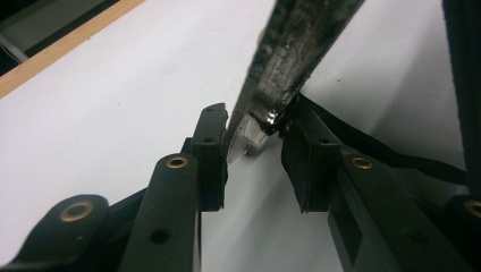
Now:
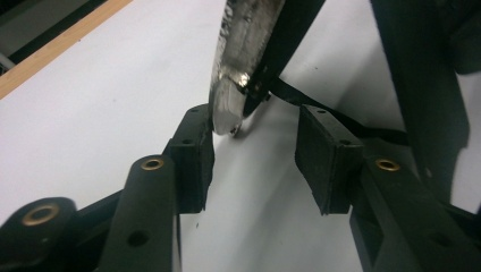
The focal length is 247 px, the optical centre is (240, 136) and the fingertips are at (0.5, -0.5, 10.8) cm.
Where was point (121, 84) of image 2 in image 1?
[128, 86]
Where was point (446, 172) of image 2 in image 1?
out of view
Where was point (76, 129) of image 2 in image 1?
[77, 132]
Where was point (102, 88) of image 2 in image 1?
[108, 90]
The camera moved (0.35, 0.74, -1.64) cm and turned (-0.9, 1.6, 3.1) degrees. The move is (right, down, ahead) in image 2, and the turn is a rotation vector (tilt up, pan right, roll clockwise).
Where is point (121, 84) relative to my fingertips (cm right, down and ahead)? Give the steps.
Same point in image 1: (128, 86)
Lens distortion: small
Corrected for the turn = (128, 86) rotated by (0.9, -1.6, -3.1) degrees = (117, 88)
Shift in x = 117 - 121 = -4 px, too small to triangulate
Depth: about 22.7 cm
Right of the camera = (x - centre x) * depth / focal length = (121 - 240) * 22.7 / 247 = -10.9 cm
Down from the camera = (y - centre y) * depth / focal length = (84 - 136) * 22.7 / 247 = -4.8 cm
From the fingertips = (right, down, depth) - fingertips = (-10.9, -4.8, 22.7) - (0.5, -0.5, 10.8) = (-11.4, -4.3, 11.9) cm
Is that point where the fingertips would close? no
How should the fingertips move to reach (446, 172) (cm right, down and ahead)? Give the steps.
Same point in image 1: out of view, so can't triangulate
Depth: about 10.5 cm
Right of the camera = (x - centre x) * depth / focal length = (446 - 240) * 10.5 / 247 = 8.8 cm
Down from the camera = (y - centre y) * depth / focal length = (172 - 136) * 10.5 / 247 = 1.5 cm
From the fingertips = (right, down, depth) - fingertips = (8.8, 1.5, 10.5) - (0.5, -0.5, 10.8) = (8.3, 2.0, -0.3) cm
Is that point where the fingertips would close? no
